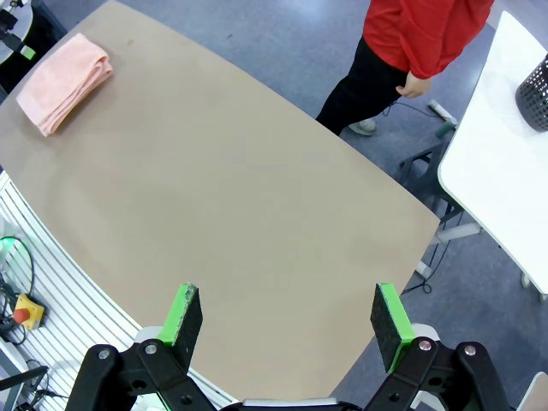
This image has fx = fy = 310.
(1) Looking at this photo, what's the depth of the emergency stop button seen at [25, 311], in centimeters? Format: JSON
Solution: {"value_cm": 59.6}
(2) How far is the towel seen at [64, 79] from where the picture was taken, in centimeters? Format: JSON
Solution: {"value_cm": 60.9}
(3) Tell me how far into the scene the surface at [199, 335] sits, measured from the camera. Use centimeters. Format: JSON
Solution: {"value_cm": 58.2}
(4) Depth-wise, which is further back, the surface at [431, 188] or the surface at [207, 122]? Format: JSON
Solution: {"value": "surface at [431, 188]"}
(5) which one is more distant the surface at [253, 360] or the surface at [478, 329]
Format: JSON
Solution: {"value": "surface at [478, 329]"}
(6) which is deeper the surface at [63, 11] or the surface at [195, 170]
Format: JSON
Solution: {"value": "surface at [63, 11]"}
